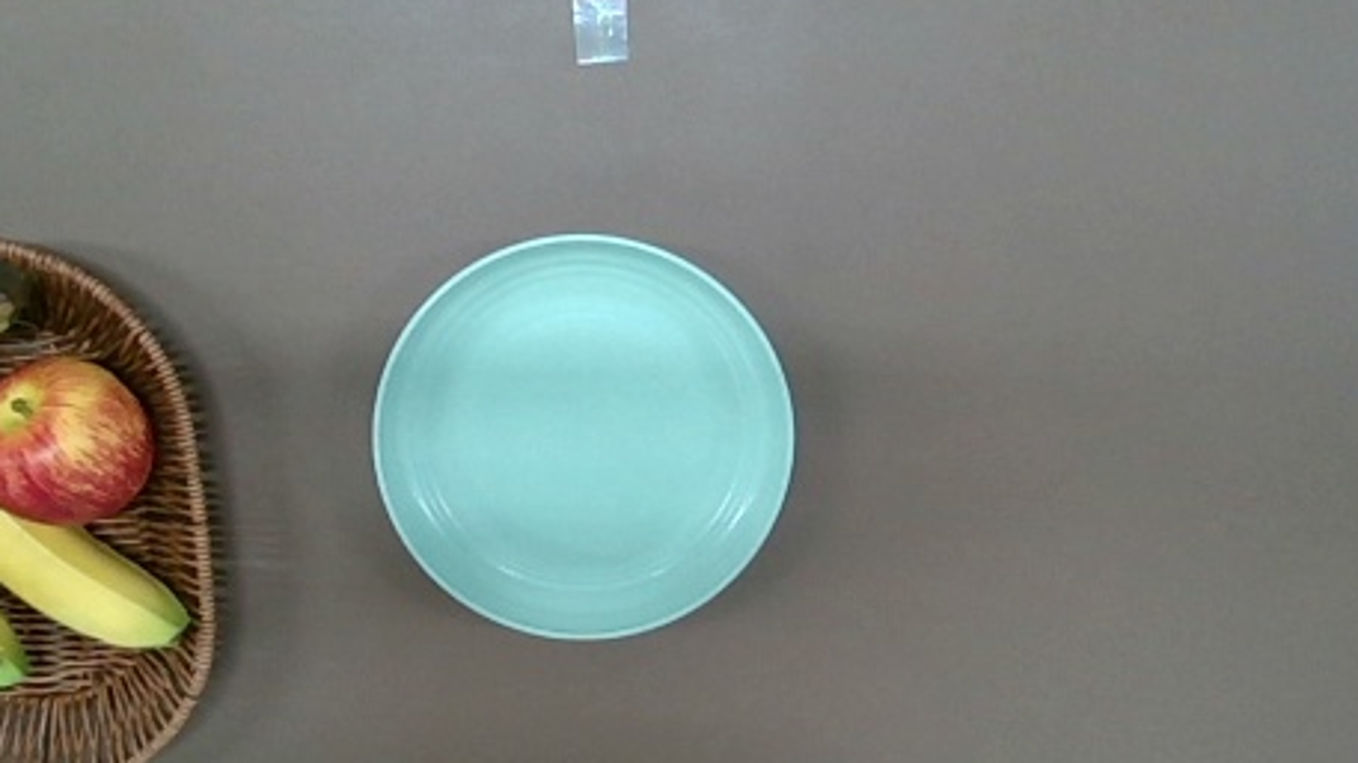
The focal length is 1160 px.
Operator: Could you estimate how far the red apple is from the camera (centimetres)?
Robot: 48.9
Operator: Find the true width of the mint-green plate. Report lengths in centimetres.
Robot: 19.7
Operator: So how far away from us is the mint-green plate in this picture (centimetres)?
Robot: 56.2
